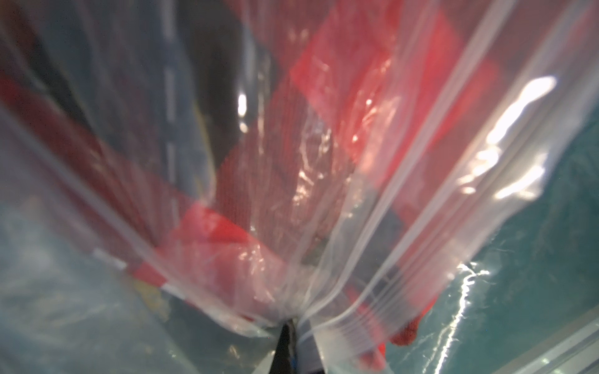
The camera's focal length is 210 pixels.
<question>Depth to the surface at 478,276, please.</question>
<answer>Around 4.5 inches.</answer>
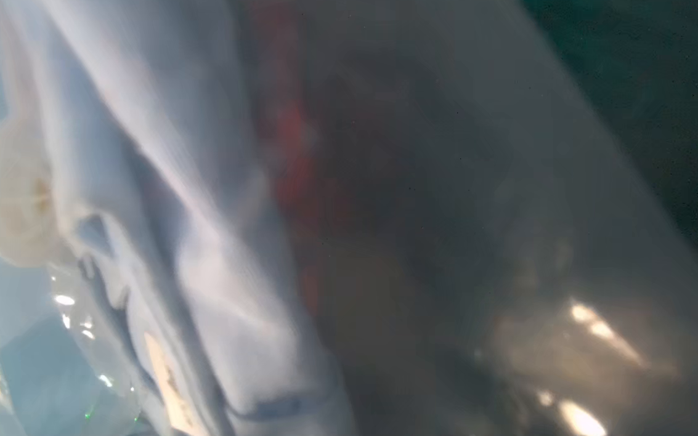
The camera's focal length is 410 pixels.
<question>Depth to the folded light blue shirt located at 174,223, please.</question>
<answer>Around 3.0 inches.</answer>
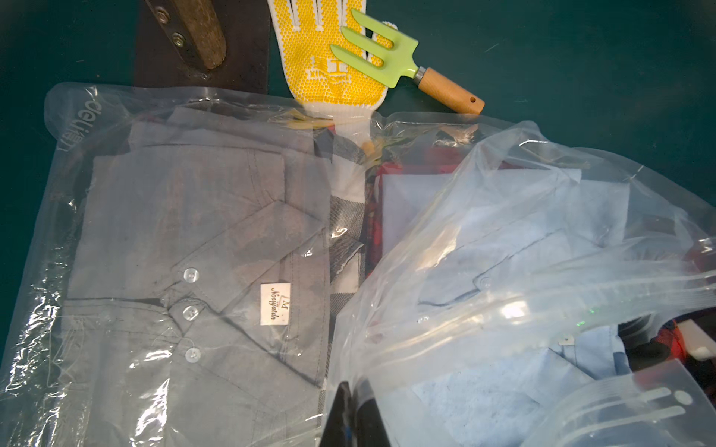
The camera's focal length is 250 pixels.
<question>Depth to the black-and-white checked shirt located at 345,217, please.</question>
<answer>Around 9.2 inches.</answer>
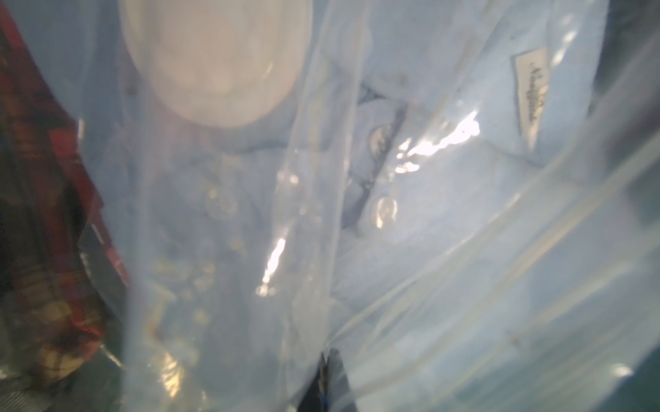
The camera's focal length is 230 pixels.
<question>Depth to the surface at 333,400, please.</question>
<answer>Around 2.6 inches.</answer>
